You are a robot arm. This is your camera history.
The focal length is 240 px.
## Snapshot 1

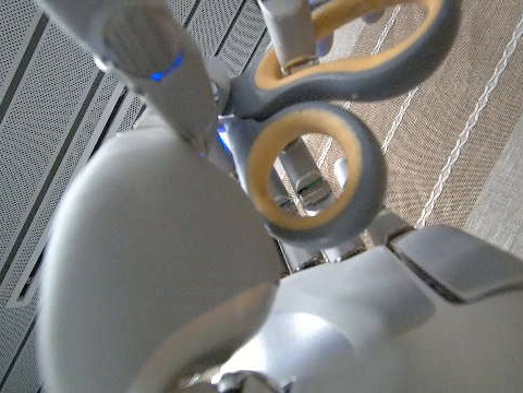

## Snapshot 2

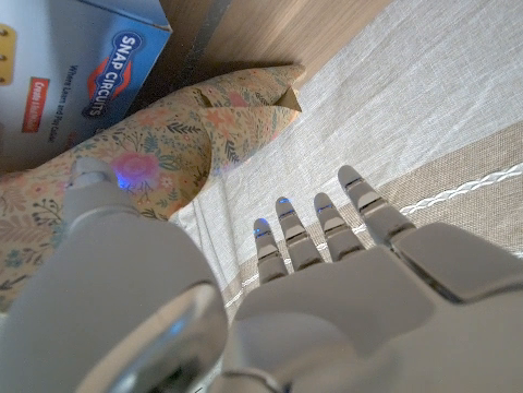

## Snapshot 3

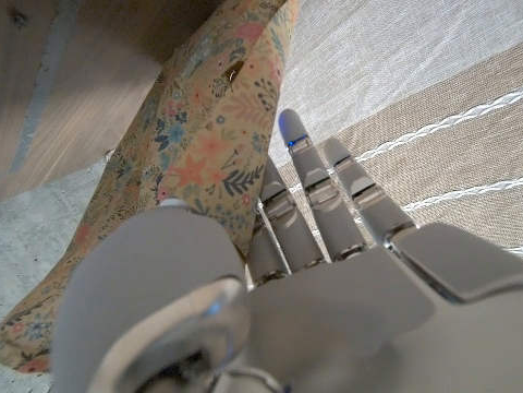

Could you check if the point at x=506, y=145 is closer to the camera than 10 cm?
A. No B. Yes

A

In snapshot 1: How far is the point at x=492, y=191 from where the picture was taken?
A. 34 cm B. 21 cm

A

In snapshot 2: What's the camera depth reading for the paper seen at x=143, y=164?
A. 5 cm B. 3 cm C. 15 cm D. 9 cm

C

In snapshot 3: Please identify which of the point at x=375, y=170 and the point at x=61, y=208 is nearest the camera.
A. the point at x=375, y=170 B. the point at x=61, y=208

A

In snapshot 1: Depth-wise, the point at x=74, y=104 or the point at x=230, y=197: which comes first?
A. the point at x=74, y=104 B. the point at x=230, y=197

B

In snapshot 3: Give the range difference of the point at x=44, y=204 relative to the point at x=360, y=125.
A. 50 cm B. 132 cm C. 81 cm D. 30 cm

D

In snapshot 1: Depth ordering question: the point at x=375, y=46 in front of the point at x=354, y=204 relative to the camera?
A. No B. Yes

A

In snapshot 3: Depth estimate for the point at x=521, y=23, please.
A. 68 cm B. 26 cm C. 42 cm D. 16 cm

B

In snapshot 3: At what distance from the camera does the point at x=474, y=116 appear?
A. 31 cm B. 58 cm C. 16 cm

A

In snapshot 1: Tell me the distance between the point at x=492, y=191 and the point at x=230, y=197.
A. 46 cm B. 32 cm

A

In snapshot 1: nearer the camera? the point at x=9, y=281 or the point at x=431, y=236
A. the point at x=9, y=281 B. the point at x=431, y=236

B

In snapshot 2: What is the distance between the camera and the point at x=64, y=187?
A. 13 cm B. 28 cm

A

